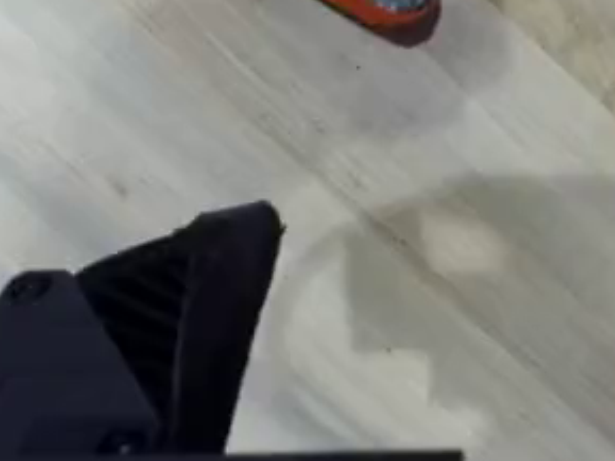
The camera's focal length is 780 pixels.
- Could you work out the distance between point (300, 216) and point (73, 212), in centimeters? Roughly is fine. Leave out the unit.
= 12
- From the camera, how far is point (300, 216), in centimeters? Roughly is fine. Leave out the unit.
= 43
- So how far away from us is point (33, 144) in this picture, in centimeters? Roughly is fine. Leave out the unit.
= 45
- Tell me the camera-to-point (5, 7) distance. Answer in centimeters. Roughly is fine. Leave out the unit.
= 45
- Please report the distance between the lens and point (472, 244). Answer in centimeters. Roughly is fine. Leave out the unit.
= 42
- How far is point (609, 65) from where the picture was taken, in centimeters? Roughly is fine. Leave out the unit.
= 40
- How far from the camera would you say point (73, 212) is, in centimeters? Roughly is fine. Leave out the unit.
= 45
